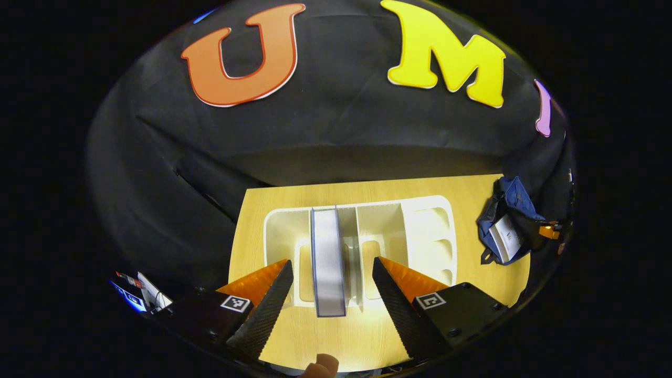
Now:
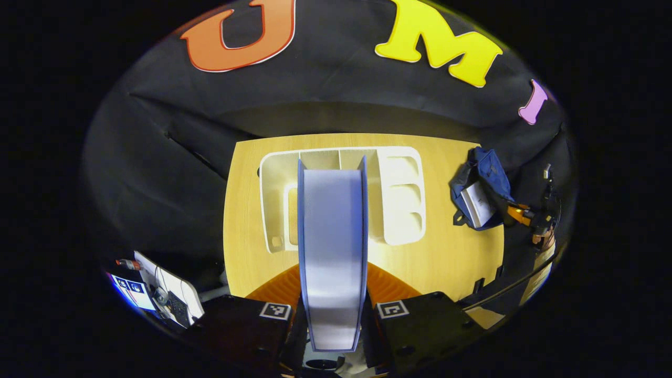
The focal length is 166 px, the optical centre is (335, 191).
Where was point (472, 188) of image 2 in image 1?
[501, 222]
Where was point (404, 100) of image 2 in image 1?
[425, 137]
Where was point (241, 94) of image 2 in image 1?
[246, 136]
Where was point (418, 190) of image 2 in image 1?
[450, 245]
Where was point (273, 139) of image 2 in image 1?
[285, 189]
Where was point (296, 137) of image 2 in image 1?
[310, 186]
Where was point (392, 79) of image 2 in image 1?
[410, 113]
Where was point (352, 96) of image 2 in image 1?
[368, 137]
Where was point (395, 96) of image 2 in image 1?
[415, 134]
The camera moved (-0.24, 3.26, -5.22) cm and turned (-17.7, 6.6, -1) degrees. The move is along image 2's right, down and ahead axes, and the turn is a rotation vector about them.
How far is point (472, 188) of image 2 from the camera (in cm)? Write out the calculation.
Same point in image 1: (501, 222)
Lens distortion: too large to triangulate
Estimated depth ≈ 40.9 cm
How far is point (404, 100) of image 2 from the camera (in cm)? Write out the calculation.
Same point in image 1: (425, 137)
Lens distortion: too large to triangulate
Estimated depth ≈ 34.4 cm
